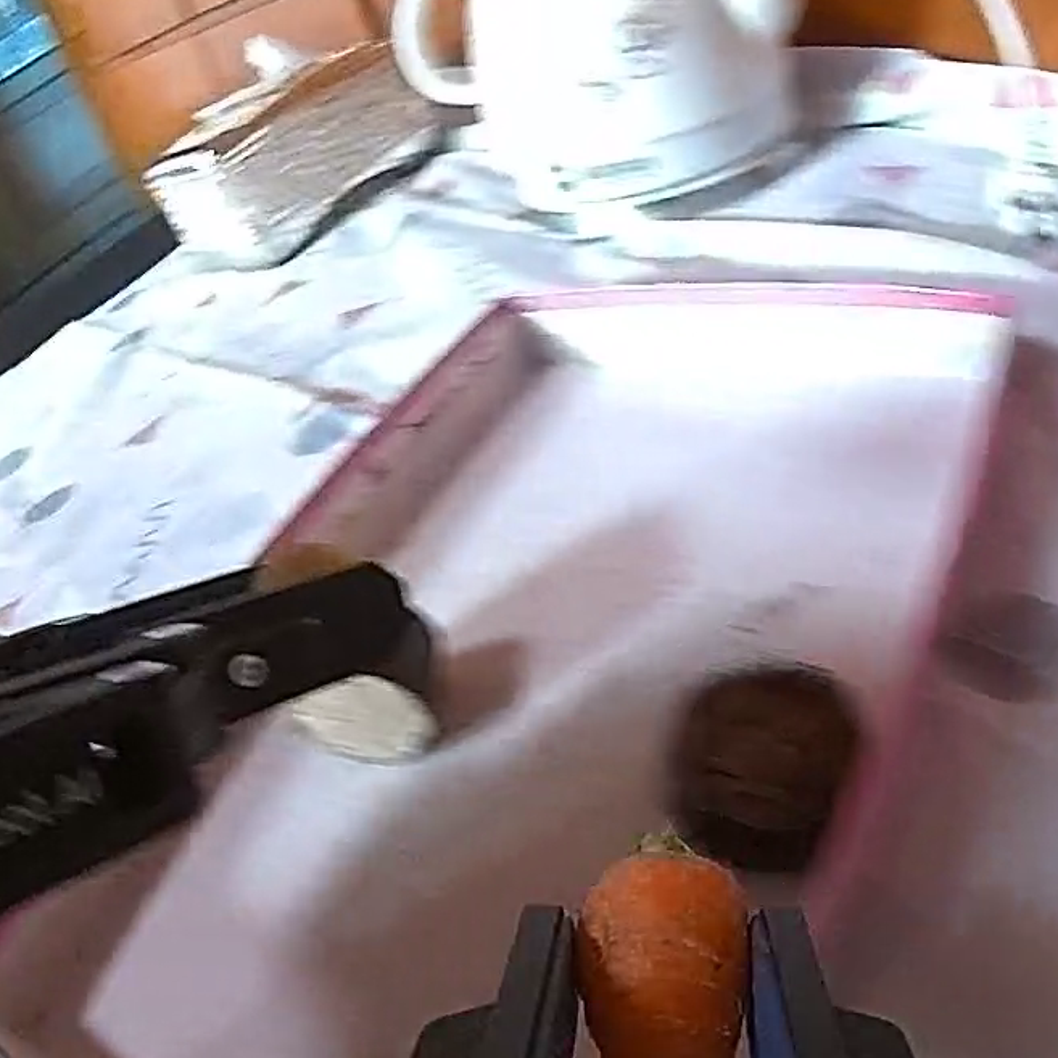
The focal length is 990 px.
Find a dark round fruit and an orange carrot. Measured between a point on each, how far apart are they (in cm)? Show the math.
Dark round fruit: at (764, 754), depth ≈ 18.8 cm
Orange carrot: at (665, 921), depth ≈ 11.3 cm
Gap in the image plane ≈ 2.3 cm
Depth gap = 18.8 − 11.3 = 7.5 cm
Straight-line distance = √(gap in the image plane² + depth gap²) = √(2.3² + 7.5²) = 7.8 cm
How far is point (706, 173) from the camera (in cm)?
42.0
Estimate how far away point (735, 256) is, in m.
0.36
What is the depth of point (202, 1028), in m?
0.20
